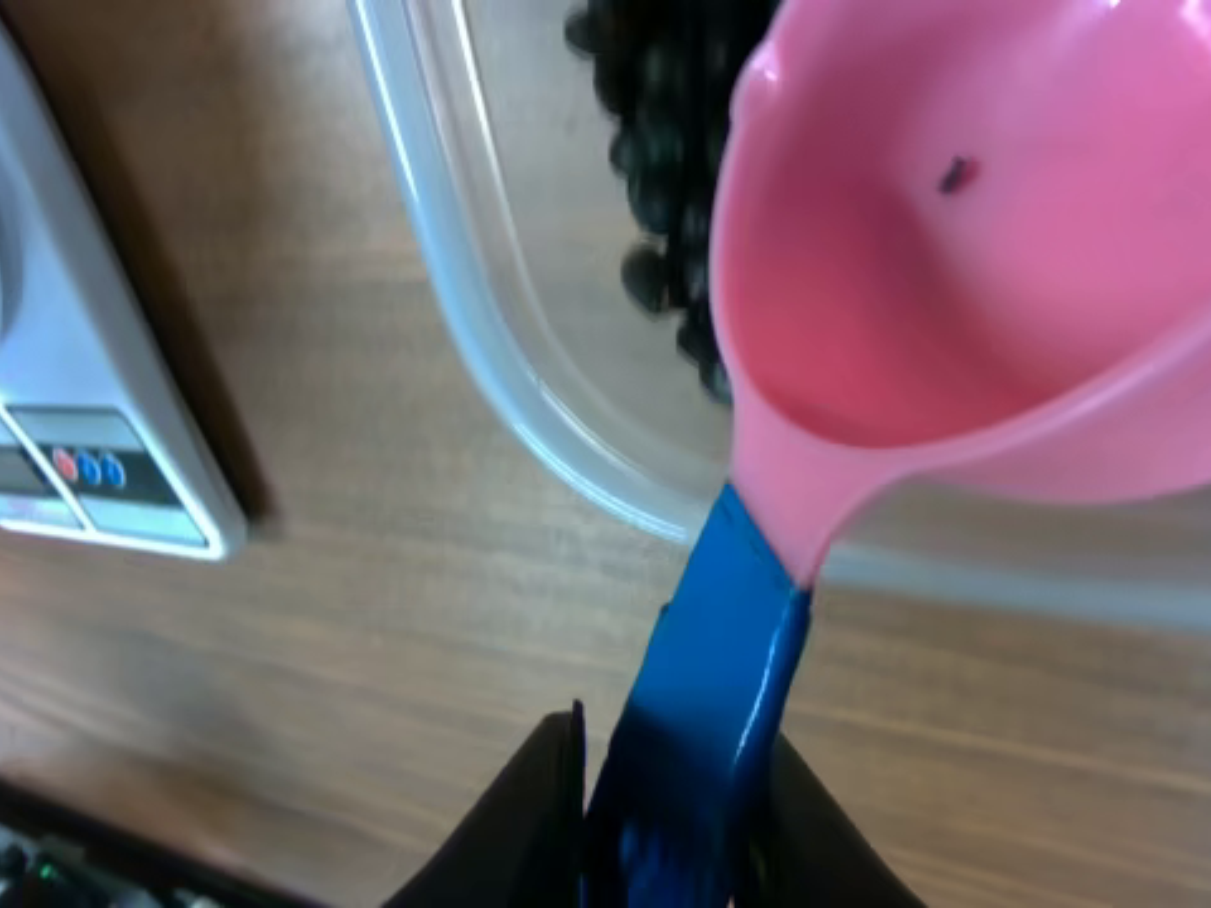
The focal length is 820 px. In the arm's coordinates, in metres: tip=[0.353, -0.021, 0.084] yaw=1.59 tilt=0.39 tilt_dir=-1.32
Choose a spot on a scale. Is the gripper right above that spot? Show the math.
Scale: pixel (8, 351)
Spot straight below the gripper: (834, 405)
Offset right in the image ≈ -0.252 m
Offset up in the image ≈ -0.020 m (measured parallel to the ground, though from here the point appears above the landing spot)
Image right, in the arm's axes = (cos(yaw), sin(yaw)) = (cos(1.59), sin(1.59)) = (-0.019, 1.000)
Image up, in the arm's axes = (-sin(yaw), cos(yaw)) = (-1.000, -0.019)
Move = offset right * image right + offset up * image up = -0.252 * (-0.019, 1.000) + (-0.020) * (-1.000, -0.019) = (0.025, -0.252) m
Goal = tip + move = (0.353, -0.021) + (0.025, -0.252) = (0.378, -0.273) m
Length of the move = sqrt(0.025^2 + (-0.252)^2) = 0.253 m
Lined up (within 0.02 m)? 0.253 >= 0.02, so no
